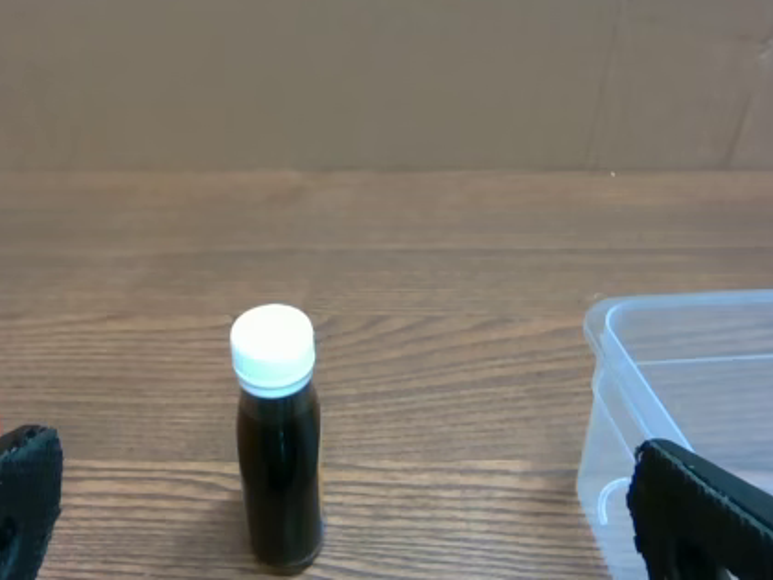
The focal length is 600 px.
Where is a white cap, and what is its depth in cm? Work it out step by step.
Position in the image: (275, 328)
Opposite edges: (272, 304), (272, 396)
Size in the image = 396 - 304 = 92 px
Actual size: about 3.4 cm
Distance from the camera = focal length * actual size / size in the image = 600 * 3.4 / 92 = 22.2 cm
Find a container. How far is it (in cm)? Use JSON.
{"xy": [770, 376], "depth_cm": 26.4}
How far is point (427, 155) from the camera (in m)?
0.606
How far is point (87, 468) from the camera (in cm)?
29.6
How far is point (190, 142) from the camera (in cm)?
60.3
